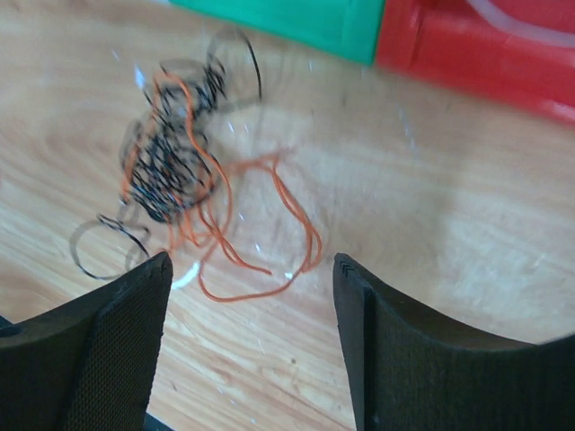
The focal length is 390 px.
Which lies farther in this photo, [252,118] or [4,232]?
[4,232]

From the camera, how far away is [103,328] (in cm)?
8.5

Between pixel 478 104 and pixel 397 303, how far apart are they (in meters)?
0.14

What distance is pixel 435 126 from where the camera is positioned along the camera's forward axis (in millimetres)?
195

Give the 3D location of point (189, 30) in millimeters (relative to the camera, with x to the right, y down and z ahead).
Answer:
(-62, -117, 240)

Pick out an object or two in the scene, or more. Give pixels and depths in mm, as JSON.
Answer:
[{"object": "red bin", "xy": [520, 71], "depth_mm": 146}]

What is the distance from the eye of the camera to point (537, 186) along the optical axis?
18.2cm

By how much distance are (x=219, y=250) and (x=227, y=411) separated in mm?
106

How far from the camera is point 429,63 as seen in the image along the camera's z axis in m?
0.16

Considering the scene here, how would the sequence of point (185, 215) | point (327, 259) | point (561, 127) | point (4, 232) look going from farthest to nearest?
point (4, 232), point (185, 215), point (327, 259), point (561, 127)

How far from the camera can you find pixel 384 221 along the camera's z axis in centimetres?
20.7

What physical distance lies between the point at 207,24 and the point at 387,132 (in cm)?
13.0

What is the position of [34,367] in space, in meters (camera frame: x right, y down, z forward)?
(-0.040, 0.024, 0.059)

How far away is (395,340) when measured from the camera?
7.9 centimetres

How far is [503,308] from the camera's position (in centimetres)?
19.0

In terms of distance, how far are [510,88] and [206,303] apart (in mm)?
200

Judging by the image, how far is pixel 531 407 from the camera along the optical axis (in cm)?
4.5

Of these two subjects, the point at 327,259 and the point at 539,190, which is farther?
the point at 327,259
